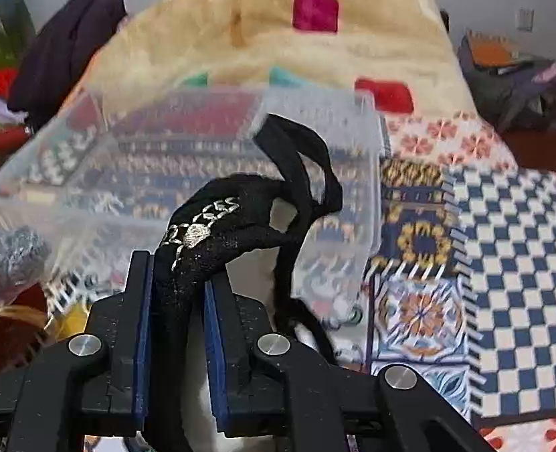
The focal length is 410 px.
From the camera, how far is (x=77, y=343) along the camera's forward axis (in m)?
0.074

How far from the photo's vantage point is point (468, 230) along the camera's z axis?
11.92 inches

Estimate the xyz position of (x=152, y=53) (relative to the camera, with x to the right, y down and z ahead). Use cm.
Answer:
(-23.5, -33.5, 72.7)

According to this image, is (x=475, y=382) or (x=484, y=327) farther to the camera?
(x=484, y=327)

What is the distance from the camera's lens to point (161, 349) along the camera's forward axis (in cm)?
10.4

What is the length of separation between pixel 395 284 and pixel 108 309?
0.719 ft

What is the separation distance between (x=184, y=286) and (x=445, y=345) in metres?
0.199

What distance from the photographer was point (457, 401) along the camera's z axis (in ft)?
0.703

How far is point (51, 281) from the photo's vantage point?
0.280m

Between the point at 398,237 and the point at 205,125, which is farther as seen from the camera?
the point at 205,125

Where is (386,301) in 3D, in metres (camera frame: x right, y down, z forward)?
(0.073, 0.050, 0.265)

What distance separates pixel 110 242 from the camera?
23.8 cm

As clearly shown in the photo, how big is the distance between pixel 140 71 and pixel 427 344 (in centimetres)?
68.2

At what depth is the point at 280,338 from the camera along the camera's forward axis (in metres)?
0.088

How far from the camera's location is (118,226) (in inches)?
8.71

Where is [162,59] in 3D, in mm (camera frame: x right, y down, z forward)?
(-211, -315, 715)

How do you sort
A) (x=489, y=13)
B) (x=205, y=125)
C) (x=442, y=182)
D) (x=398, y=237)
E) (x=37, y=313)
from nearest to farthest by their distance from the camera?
(x=37, y=313)
(x=398, y=237)
(x=442, y=182)
(x=205, y=125)
(x=489, y=13)

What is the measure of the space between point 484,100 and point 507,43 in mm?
263

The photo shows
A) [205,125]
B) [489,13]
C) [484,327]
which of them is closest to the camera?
[484,327]

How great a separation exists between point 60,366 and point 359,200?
0.933 feet

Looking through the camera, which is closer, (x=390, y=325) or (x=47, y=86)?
(x=390, y=325)

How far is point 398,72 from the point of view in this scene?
61.5 centimetres
